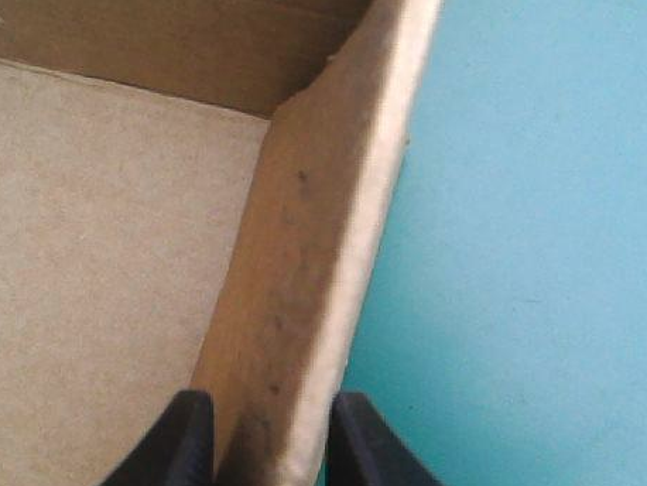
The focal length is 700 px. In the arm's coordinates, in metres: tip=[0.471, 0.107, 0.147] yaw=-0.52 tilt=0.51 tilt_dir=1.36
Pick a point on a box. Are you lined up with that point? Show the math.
Box: pixel (102, 191)
Spot straight below the gripper: (270, 441)
Error right in the picture ≈ -0.061 m
Error up in the picture ≈ 0.061 m
Picture right, in the arm's axes = (cos(yaw), sin(yaw)) = (cos(-0.52), sin(-0.52)) = (0.868, -0.497)
Picture up, in the arm's axes = (-sin(yaw), cos(yaw)) = (0.497, 0.868)
Move = error right * picture right + error up * picture up = -0.061 * (0.868, -0.497) + 0.061 * (0.497, 0.868) = (-0.023, 0.083) m
Goal = tip + move = (0.471, 0.107) + (-0.023, 0.083) = (0.448, 0.190) m
Distance to move = sqrt((-0.023)^2 + 0.083^2) = 0.086 m
Lined up (within 0.02 m)? 0.086 >= 0.02, so no
